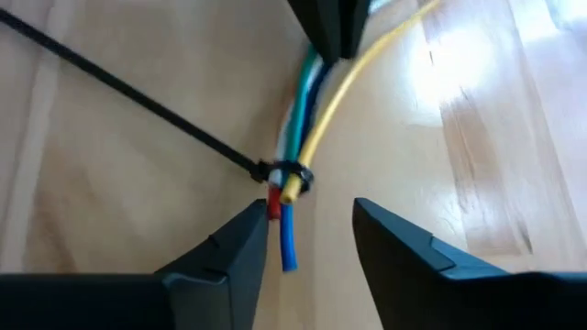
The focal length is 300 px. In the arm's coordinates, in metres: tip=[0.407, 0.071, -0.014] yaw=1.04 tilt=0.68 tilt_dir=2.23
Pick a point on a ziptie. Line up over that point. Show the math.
Ziptie: pixel (138, 101)
Spot straight below the gripper: (311, 218)
Offset right in the picture ≈ -0.071 m
Offset up in the picture ≈ 0.044 m
Picture right, in the arm's axes = (cos(yaw), sin(yaw)) = (cos(1.04), sin(1.04)) = (0.506, 0.862)
Picture up, in the arm's axes = (-sin(yaw), cos(yaw)) = (-0.862, 0.506)
Move = offset right × picture right + offset up × picture up = -0.071 × (0.506, 0.862) + 0.044 × (-0.862, 0.506) = (-0.074, -0.039) m
New position = tip + move = (0.407, 0.071) + (-0.074, -0.039) = (0.333, 0.032) m
Distance to move = √((-0.074)² + (-0.039)²) = 0.084 m
Lined up before the move (within 0.02 m)? 0.084 ≥ 0.02, so no
